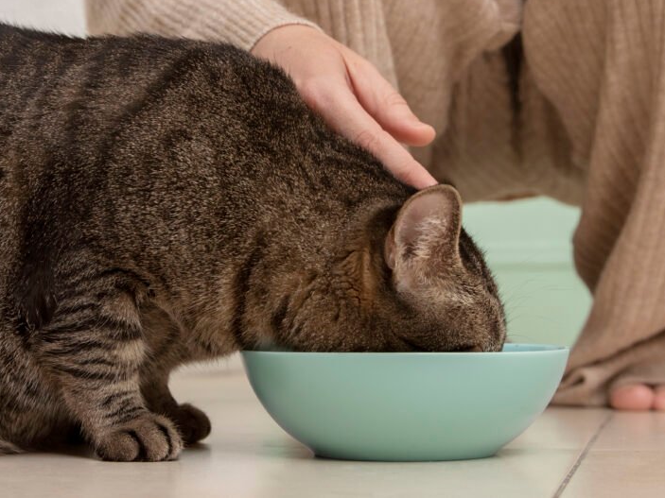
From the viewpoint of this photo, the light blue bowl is 863 mm away.
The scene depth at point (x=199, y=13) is 1081 mm.
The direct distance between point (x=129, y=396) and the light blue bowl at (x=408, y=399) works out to 147 mm.
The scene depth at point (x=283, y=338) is 920 mm.
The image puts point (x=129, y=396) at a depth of 907 mm.
